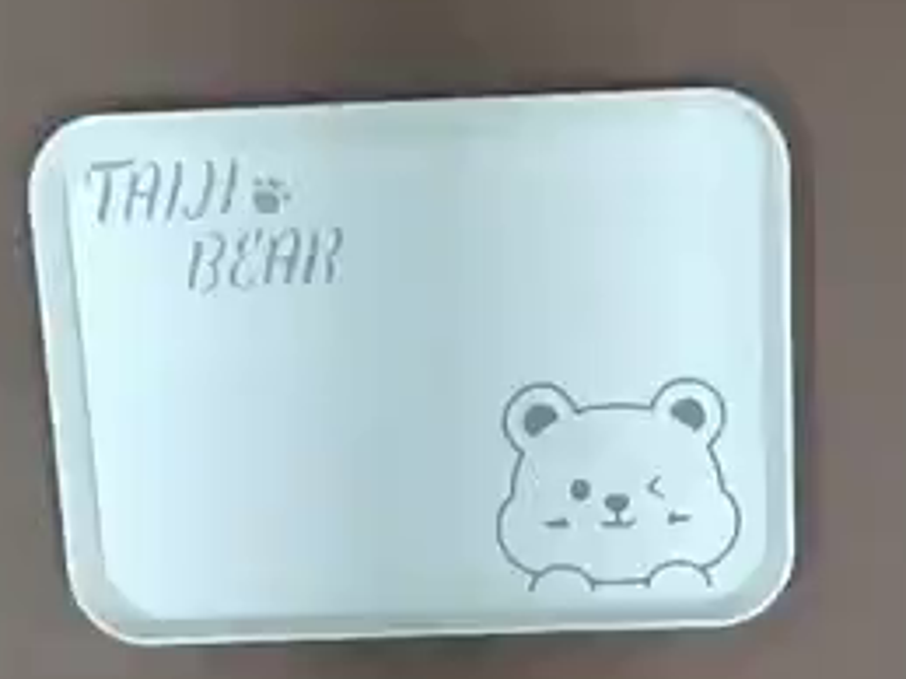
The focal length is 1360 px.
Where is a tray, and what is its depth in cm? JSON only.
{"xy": [407, 365], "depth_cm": 56.4}
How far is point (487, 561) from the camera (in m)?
0.577
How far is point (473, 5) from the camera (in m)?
0.540
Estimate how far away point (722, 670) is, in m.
0.584
